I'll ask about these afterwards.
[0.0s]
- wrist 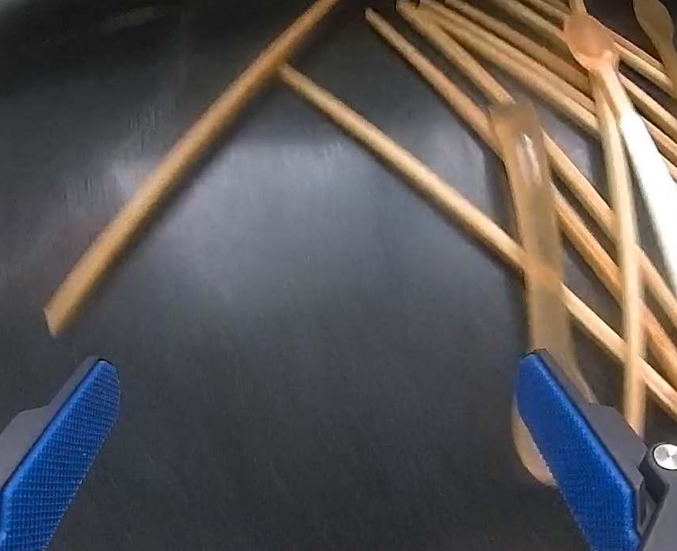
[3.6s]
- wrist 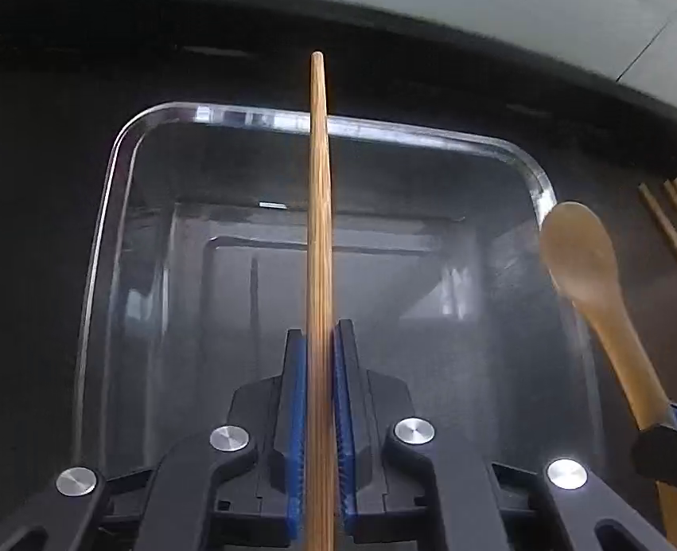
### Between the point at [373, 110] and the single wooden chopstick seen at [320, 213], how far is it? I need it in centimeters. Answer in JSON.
{"answer_cm": 16.2}

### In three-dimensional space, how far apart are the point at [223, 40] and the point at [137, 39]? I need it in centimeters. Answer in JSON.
{"answer_cm": 5.2}

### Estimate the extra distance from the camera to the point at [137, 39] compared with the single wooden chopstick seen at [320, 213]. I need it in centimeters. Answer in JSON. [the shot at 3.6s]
{"answer_cm": 10.6}

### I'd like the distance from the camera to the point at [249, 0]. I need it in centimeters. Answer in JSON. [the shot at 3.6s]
{"answer_cm": 23.3}

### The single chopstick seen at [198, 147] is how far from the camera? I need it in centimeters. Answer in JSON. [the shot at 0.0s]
{"answer_cm": 19.4}

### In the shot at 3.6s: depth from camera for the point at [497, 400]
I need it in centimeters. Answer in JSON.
{"answer_cm": 23.1}

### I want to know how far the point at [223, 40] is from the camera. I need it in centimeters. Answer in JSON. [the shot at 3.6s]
{"answer_cm": 25.2}

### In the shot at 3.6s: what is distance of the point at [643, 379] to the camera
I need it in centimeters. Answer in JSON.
{"answer_cm": 12.2}

